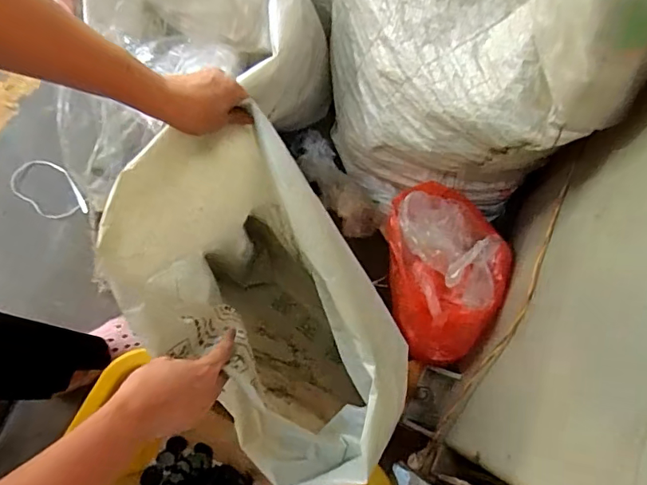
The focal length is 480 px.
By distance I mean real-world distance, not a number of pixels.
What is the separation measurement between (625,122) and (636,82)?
2.34 inches

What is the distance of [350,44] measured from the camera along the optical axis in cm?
78.0

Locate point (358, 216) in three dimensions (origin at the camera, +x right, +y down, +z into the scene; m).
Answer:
(0.070, -0.051, 0.929)

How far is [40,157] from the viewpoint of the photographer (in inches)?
41.13

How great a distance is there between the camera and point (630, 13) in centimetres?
42.1

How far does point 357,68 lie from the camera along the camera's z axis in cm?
77.2

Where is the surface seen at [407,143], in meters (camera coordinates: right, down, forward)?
(0.132, -0.156, 0.739)

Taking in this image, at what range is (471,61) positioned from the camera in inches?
24.41

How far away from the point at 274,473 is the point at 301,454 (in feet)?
0.108

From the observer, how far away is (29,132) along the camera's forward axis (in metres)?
1.061

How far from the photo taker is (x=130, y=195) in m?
0.509

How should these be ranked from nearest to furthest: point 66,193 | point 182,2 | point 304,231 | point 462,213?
1. point 304,231
2. point 182,2
3. point 462,213
4. point 66,193

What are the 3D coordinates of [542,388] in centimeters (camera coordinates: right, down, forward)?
(31.1, 20.7, 66.2)

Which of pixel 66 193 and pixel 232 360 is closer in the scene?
pixel 232 360

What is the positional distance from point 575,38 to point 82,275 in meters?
0.937

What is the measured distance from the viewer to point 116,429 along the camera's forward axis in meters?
0.398

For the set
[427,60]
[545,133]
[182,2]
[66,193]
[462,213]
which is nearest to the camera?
[545,133]

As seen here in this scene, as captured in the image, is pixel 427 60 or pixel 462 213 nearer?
pixel 427 60

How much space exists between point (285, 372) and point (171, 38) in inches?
21.55

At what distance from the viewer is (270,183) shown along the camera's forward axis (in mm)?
642

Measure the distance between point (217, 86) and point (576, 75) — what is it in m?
0.376

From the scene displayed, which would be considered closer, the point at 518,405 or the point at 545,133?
the point at 545,133

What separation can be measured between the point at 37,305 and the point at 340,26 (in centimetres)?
78.2
